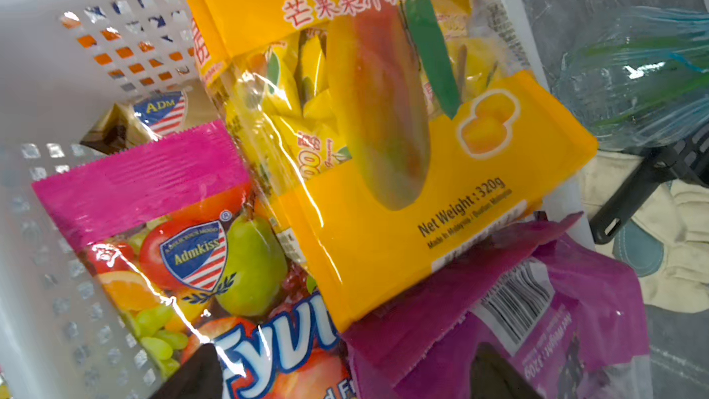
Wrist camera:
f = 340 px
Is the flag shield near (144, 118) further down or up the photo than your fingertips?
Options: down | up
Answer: up
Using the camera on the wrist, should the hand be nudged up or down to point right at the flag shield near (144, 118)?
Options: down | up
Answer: up
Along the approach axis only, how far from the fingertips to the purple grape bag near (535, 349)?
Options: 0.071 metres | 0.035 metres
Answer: 0.035 metres
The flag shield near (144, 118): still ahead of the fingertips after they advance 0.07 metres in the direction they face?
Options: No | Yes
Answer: Yes
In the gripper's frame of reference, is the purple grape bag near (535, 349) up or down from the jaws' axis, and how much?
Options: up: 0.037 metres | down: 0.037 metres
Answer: down: 0.037 metres
